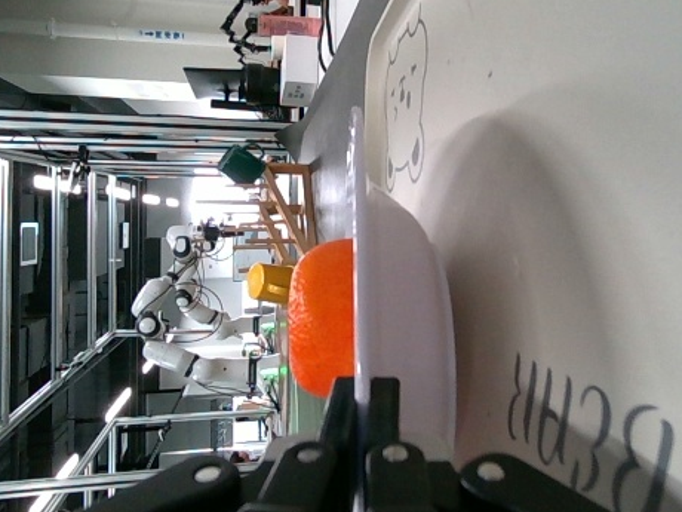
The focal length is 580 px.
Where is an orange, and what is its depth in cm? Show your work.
Pixel: (322, 276)
Endpoints: (320, 244), (320, 395)
Span in pixels = 395 - 244 = 151 px
Actual span ≈ 5.9 cm
Depth = focal length · actual span / span in pixels = 580 · 5.9 / 151 = 22.7 cm
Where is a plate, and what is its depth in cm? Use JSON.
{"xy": [405, 340], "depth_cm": 17.1}
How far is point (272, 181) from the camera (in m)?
1.118
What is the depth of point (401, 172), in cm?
36.3
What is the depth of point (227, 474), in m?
0.110
